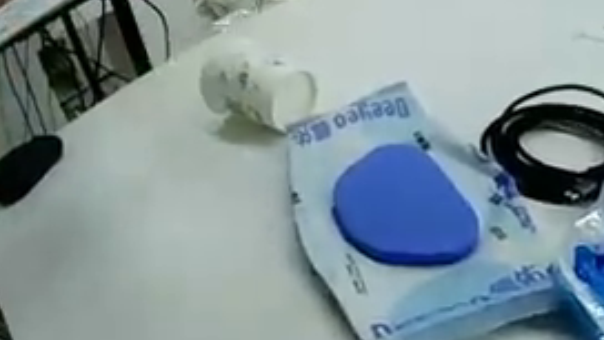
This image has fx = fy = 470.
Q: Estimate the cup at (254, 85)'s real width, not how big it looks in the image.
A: 5.3 cm
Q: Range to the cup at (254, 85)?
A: 34.8 cm
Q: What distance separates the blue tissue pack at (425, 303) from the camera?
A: 22.1 cm
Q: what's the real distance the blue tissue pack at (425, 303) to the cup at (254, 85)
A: 22.0 cm
